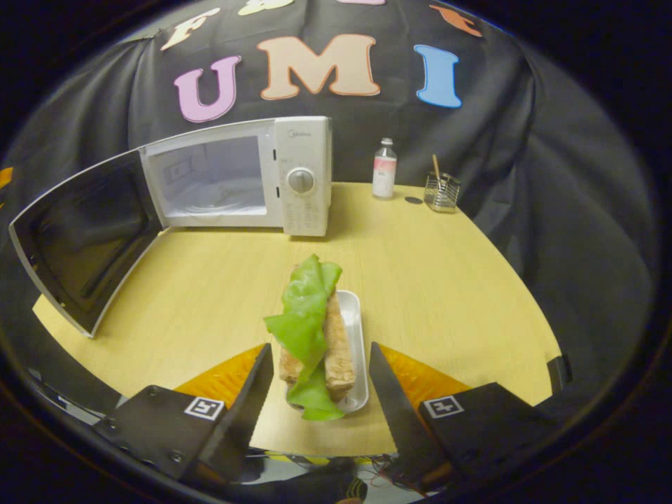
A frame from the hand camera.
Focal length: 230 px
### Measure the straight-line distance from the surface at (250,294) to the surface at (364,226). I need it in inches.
The direct distance between the surface at (250,294) and the surface at (364,226) works out to 12 inches.

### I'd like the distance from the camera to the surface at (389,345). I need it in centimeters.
The surface at (389,345) sits 25 centimeters from the camera.

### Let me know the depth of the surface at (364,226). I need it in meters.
Seen from the camera, the surface at (364,226) lies at a depth of 0.49 meters.

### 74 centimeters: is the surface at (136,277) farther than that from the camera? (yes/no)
No

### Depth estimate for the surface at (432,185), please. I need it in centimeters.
In this image, the depth of the surface at (432,185) is roughly 59 centimeters.

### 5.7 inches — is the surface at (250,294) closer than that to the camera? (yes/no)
No

